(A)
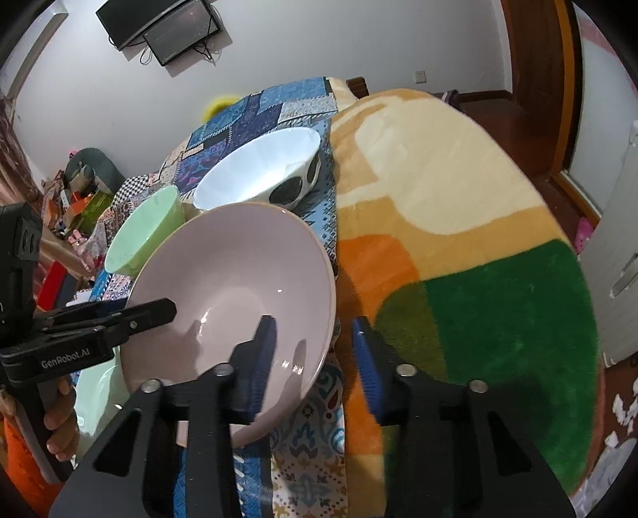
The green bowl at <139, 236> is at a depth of 0.31 m.
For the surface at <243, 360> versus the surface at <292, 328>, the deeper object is the surface at <292, 328>.
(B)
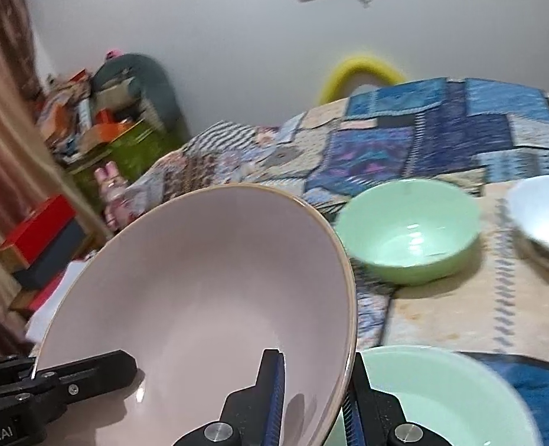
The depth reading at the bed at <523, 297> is 0.26 m.
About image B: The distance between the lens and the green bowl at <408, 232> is 0.39 m.
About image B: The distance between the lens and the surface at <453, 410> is 0.20 m.
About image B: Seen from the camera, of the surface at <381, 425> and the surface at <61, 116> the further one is the surface at <61, 116>.
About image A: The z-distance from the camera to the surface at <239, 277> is 0.19 m.
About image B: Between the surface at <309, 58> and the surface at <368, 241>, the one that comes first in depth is the surface at <368, 241>.
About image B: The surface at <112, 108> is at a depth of 1.64 m.
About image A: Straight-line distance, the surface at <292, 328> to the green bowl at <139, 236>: 0.31 m.
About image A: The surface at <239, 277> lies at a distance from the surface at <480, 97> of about 2.19 m.
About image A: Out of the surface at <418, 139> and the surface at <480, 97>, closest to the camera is the surface at <418, 139>.
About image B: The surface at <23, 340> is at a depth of 1.38 m.
